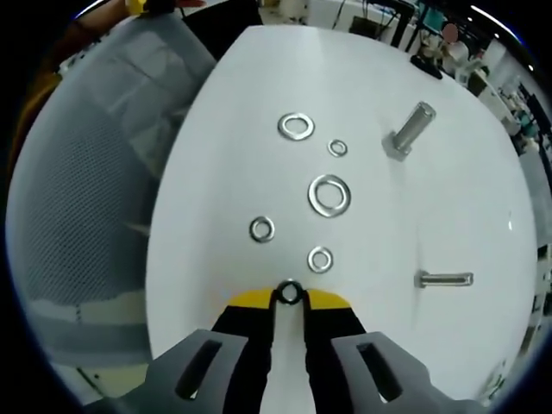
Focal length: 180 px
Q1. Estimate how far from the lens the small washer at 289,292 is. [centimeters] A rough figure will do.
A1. 12

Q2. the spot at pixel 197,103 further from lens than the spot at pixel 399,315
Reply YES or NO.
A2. YES.

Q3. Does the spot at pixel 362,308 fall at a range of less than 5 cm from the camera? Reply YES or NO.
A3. NO.

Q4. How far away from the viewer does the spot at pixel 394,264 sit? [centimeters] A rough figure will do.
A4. 13

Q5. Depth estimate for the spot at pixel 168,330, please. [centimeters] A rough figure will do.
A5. 11

